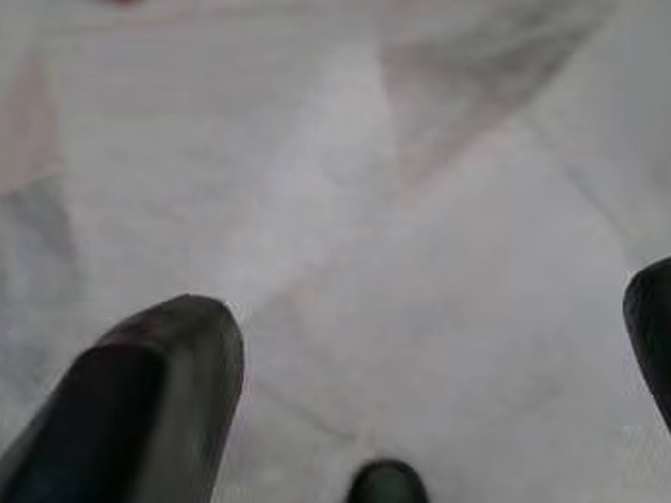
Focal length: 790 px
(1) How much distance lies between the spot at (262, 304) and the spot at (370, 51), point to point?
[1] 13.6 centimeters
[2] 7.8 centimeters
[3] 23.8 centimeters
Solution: [3]
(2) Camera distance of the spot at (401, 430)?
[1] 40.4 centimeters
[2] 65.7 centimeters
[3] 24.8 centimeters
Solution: [2]
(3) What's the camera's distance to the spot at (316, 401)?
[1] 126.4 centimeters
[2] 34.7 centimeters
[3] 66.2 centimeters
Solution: [3]
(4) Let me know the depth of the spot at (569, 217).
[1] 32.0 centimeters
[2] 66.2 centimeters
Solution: [2]
